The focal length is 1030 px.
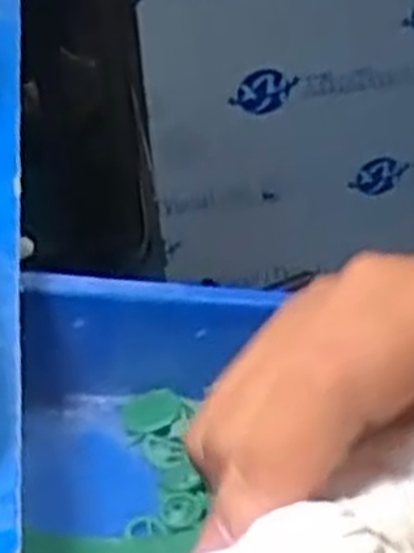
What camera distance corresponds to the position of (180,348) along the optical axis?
20.86 inches

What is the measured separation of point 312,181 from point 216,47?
0.227 metres

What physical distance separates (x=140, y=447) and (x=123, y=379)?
0.037m

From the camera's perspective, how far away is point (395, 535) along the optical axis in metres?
0.183

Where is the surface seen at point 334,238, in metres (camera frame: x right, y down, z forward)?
(0.157, -0.046, 1.265)

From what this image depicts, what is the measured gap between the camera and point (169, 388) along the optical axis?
0.544 meters

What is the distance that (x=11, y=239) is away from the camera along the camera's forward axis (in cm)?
42.0

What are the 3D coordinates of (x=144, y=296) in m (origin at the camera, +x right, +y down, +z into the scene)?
(-0.030, 0.010, 0.505)

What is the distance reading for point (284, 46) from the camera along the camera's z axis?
104.8 centimetres

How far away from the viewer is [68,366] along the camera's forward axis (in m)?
0.522

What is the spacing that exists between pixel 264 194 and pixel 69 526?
2.484 ft

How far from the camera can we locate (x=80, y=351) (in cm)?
51.6

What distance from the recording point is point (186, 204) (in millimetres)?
1177

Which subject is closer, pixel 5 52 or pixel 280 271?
pixel 5 52

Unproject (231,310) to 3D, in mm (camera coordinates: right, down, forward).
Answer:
(13, 17, 522)

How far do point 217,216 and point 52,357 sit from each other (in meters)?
0.696

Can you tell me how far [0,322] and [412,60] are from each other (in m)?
0.804

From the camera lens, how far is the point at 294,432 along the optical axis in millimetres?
185

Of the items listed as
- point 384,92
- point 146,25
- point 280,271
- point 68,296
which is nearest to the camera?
point 68,296

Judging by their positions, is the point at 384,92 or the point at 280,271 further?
the point at 280,271

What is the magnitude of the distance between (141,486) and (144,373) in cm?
6.1

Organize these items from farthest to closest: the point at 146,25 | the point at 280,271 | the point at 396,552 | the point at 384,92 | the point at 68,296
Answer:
the point at 280,271
the point at 384,92
the point at 146,25
the point at 68,296
the point at 396,552

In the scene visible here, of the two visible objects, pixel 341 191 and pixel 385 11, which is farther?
pixel 341 191
